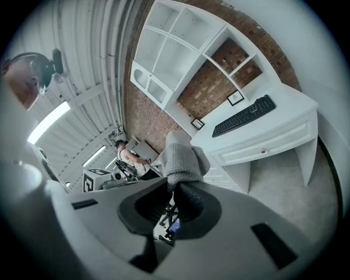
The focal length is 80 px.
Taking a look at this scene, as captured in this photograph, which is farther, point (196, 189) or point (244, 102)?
point (244, 102)

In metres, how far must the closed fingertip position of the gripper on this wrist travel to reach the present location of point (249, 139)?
0.413

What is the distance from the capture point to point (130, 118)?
2.493m

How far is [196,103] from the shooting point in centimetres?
105.2

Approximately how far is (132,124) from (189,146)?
3.061 metres

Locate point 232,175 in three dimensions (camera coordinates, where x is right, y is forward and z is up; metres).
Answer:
(0.471, 0.558, -0.307)

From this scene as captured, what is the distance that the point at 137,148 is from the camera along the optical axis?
2.758 meters

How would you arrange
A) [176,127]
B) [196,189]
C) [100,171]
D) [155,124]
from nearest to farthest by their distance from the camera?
1. [196,189]
2. [100,171]
3. [176,127]
4. [155,124]

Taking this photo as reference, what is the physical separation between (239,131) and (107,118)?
3.573m

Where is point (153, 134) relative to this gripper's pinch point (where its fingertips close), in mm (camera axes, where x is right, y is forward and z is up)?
(-581, 2180, 142)

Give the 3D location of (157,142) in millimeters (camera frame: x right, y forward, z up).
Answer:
(-524, 2499, -153)

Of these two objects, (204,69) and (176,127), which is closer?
(204,69)

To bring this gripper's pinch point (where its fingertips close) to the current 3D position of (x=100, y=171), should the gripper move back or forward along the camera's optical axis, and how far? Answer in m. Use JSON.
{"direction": "forward", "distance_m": 0.070}

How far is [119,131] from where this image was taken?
10.214ft

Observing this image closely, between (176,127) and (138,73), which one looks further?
(176,127)

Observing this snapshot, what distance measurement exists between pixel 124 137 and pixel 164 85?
14.336ft

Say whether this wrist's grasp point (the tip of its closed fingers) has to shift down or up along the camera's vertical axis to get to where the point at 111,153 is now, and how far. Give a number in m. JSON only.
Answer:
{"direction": "down", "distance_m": 0.921}

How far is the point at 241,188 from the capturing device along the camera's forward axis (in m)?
0.576

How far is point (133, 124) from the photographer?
2.638m

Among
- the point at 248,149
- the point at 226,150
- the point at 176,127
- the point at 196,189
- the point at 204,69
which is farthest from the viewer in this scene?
the point at 176,127

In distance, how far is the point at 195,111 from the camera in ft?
3.711

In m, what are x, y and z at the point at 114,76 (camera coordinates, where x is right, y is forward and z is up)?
(-1.148, 1.176, 1.164)

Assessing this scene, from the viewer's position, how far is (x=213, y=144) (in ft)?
1.809

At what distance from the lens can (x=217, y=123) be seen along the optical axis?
0.739 metres

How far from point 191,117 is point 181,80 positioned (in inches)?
25.82

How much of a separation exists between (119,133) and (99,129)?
88.9cm

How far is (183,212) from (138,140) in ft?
11.994
